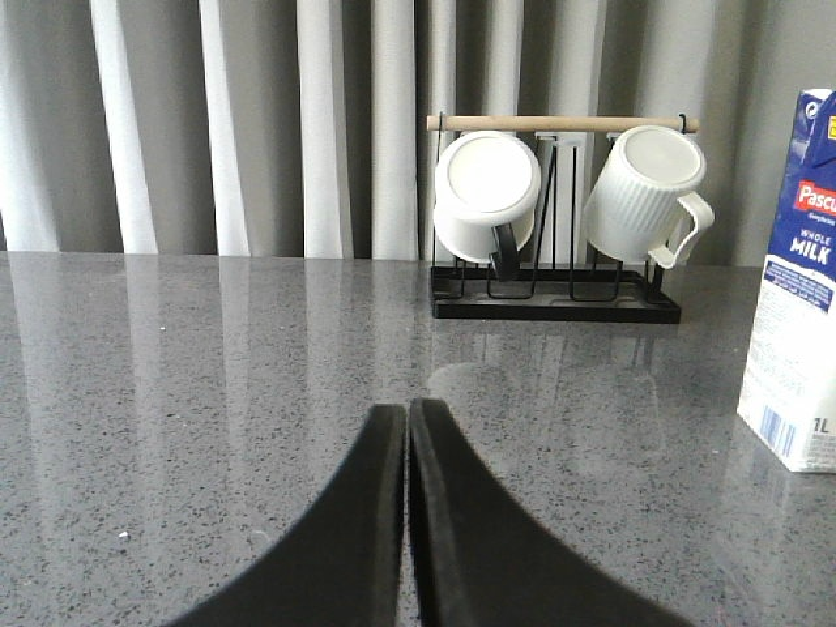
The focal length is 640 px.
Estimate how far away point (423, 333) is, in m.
0.54
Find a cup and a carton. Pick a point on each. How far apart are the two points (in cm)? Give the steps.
Cup: at (643, 195), depth ≈ 52.1 cm
Carton: at (788, 392), depth ≈ 36.2 cm
Difference across the image ≈ 13.5 cm
Depth difference = 52.1 − 36.2 = 15.9 cm
Straight-line distance = √(difference across the image² + depth difference²) = √(13.5² + 15.9²) = 20.9 cm
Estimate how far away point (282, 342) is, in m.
0.52
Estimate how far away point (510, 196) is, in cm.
50.9
